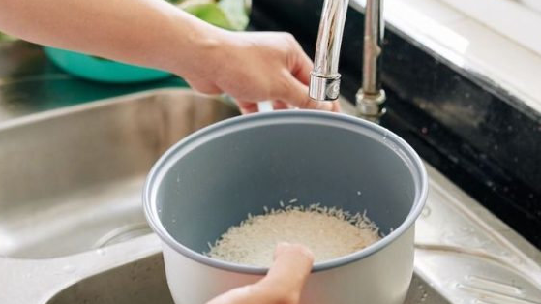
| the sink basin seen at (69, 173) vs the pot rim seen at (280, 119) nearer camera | pot rim |
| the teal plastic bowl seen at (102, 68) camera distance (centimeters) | 156 |
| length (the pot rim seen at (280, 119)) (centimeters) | 25 |
